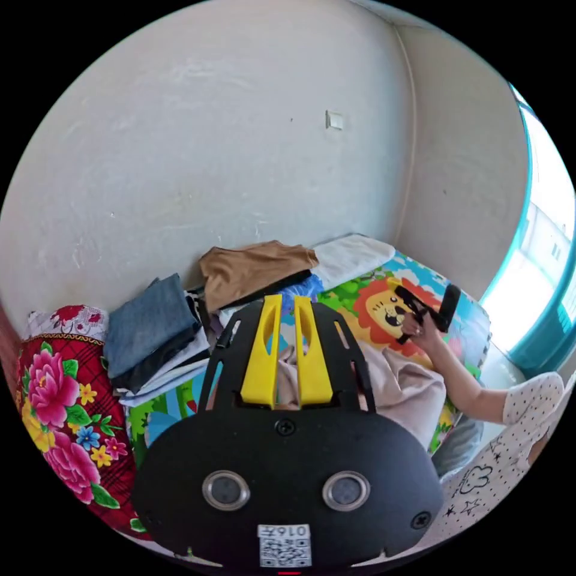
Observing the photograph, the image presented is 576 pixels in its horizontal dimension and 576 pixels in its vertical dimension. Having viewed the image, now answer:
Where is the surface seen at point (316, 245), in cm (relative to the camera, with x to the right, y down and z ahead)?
(17.1, -29.8, 101.9)

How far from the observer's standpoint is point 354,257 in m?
0.783

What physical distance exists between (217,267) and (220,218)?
228mm

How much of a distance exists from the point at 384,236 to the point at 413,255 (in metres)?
0.449

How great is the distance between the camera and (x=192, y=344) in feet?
1.429

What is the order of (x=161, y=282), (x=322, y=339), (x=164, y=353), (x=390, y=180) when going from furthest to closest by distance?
(x=390, y=180) → (x=161, y=282) → (x=164, y=353) → (x=322, y=339)

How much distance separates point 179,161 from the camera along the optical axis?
1.388 ft

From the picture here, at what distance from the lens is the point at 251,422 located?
4.7 centimetres

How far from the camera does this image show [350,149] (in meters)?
0.736

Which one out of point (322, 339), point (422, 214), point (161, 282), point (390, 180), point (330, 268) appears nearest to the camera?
point (322, 339)

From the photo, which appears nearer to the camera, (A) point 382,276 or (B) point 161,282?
(B) point 161,282

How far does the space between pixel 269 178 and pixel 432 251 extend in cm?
166.3

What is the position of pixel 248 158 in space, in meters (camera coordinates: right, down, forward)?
(-0.164, -0.550, 0.551)

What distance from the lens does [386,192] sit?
3.653ft

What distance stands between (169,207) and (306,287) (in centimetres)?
60.7

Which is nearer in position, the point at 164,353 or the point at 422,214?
the point at 164,353

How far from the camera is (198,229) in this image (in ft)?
2.036

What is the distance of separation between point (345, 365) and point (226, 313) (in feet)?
1.645

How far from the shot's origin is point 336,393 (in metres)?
0.061

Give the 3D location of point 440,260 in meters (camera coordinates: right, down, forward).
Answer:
(1.506, -0.323, 1.269)

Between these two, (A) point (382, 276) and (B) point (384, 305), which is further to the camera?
(A) point (382, 276)

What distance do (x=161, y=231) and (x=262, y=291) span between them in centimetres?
48.4

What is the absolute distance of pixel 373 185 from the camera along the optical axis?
0.996m
